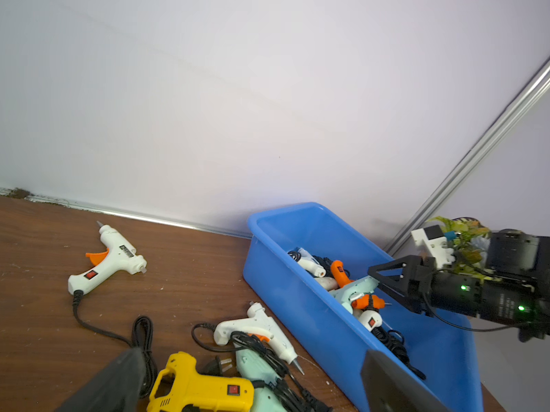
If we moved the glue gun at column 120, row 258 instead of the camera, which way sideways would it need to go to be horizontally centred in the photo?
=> right
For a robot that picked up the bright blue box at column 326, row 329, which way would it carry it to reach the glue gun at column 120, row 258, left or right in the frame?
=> left
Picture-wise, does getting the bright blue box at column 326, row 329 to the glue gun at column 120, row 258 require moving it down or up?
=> up
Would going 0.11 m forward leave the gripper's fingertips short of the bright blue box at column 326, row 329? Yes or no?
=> Yes.
